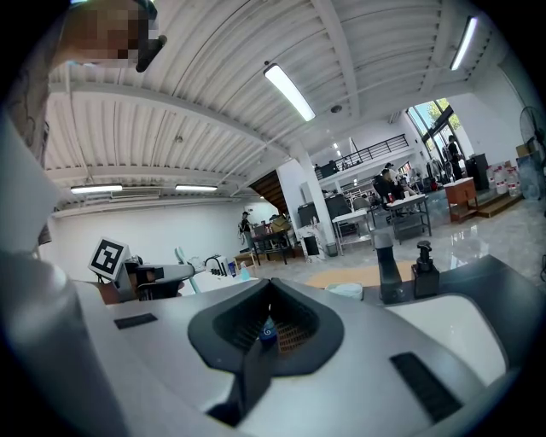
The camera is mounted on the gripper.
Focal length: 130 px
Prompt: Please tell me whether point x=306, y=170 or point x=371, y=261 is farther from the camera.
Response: point x=306, y=170

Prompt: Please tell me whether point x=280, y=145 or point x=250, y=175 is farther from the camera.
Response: point x=250, y=175

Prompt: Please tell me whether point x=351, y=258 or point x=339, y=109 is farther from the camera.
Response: point x=351, y=258

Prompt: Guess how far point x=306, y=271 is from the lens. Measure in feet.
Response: 7.6 ft

